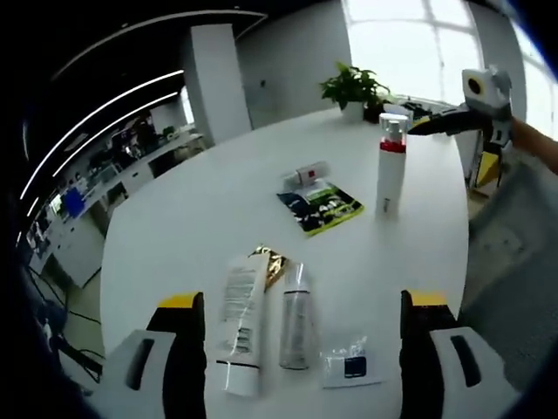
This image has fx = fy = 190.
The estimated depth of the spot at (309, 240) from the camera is 10.9 in.
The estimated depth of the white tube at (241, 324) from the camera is 6.2 in.
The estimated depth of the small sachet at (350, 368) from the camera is 5.0 in.
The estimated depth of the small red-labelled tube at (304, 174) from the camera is 16.1 in.
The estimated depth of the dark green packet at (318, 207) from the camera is 13.1 in.
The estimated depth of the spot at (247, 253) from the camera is 10.7 in.
